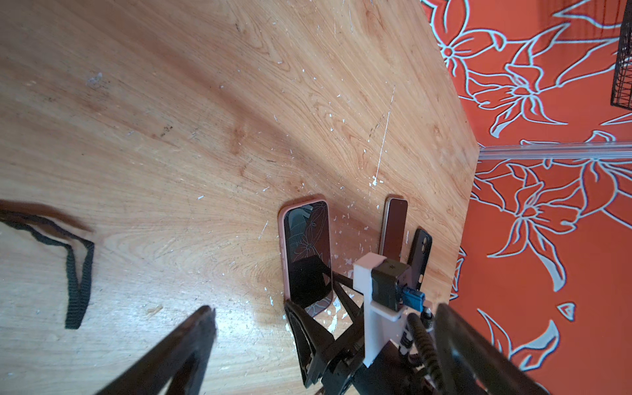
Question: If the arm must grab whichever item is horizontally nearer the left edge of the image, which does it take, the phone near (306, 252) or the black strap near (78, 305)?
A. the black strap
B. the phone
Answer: A

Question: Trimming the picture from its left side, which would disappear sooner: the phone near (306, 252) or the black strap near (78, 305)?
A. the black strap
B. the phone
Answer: A

